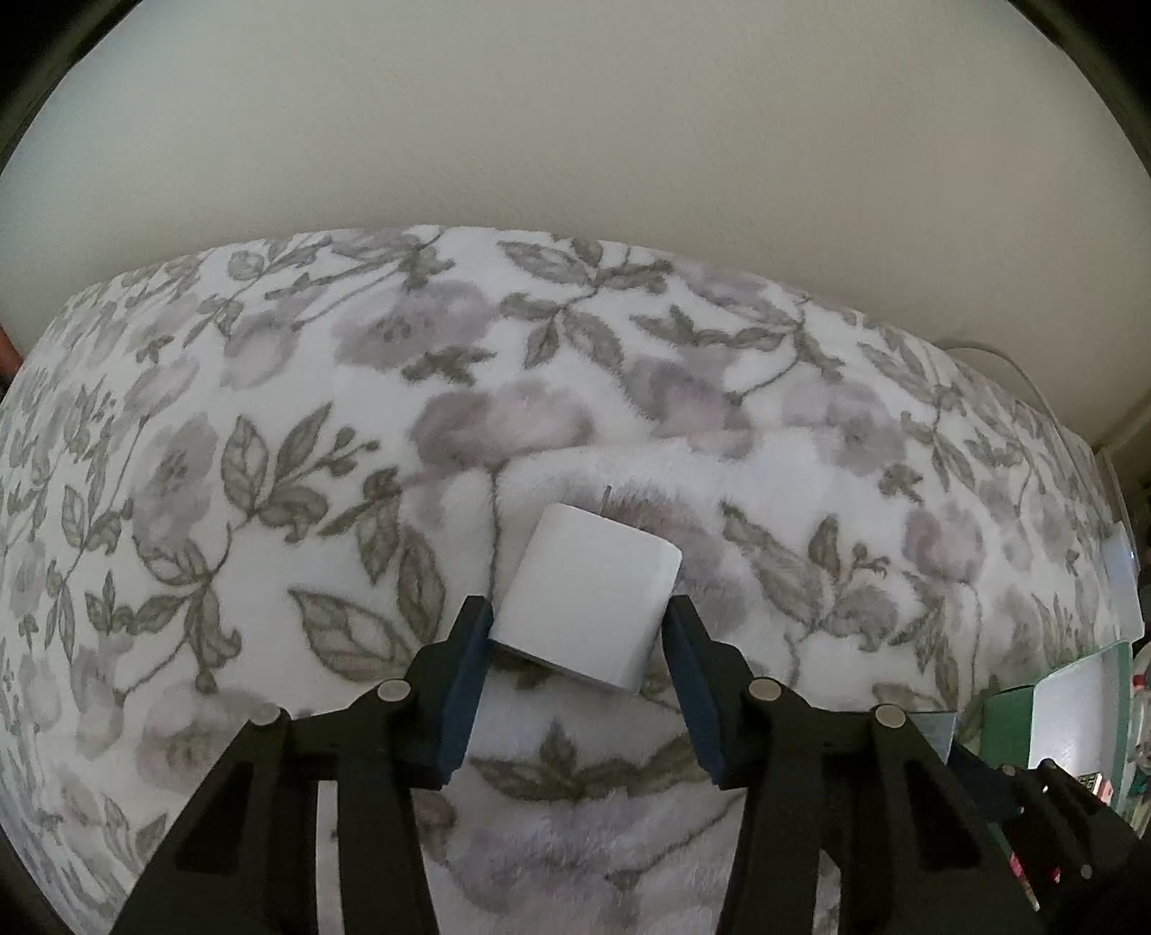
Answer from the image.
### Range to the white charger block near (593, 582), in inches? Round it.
~4 inches

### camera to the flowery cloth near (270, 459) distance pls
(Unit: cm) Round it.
~15 centimetres

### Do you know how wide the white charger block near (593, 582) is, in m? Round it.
~0.04 metres

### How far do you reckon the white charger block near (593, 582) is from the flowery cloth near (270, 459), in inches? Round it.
~5 inches

